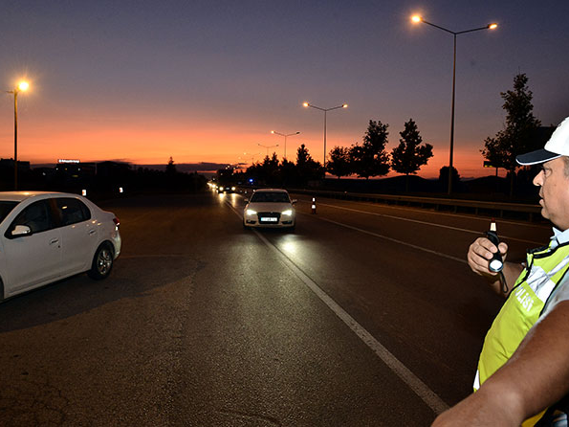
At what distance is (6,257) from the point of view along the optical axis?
240 inches

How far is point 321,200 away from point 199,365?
42034mm

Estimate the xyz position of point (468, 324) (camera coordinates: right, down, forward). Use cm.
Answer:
(244, 147, 594)

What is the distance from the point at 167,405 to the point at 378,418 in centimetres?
170

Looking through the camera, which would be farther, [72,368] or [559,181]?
[72,368]

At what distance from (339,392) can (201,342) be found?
194 centimetres

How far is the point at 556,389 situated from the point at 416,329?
15.9ft

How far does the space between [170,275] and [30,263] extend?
9.67ft

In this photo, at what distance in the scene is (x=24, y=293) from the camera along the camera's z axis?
6.52 metres

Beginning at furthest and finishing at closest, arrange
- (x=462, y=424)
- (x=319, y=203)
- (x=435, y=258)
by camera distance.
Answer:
(x=319, y=203) → (x=435, y=258) → (x=462, y=424)

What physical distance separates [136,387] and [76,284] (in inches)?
190

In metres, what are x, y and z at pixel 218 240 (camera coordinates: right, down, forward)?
(-2.13, 0.88, 14.45)

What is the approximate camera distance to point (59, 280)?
287 inches

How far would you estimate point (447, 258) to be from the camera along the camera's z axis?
1110 cm

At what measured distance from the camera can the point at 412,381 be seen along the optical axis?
13.5ft

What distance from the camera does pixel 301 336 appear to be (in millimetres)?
5401

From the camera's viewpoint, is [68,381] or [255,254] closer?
[68,381]

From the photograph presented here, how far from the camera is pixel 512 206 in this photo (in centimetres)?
2169

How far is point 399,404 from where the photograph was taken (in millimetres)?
3680

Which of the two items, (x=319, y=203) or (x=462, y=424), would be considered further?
(x=319, y=203)

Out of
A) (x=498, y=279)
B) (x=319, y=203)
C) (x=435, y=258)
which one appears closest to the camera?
(x=498, y=279)

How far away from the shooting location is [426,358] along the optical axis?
4699 millimetres

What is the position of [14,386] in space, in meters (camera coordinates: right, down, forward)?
(-2.42, 1.55, 4.03)
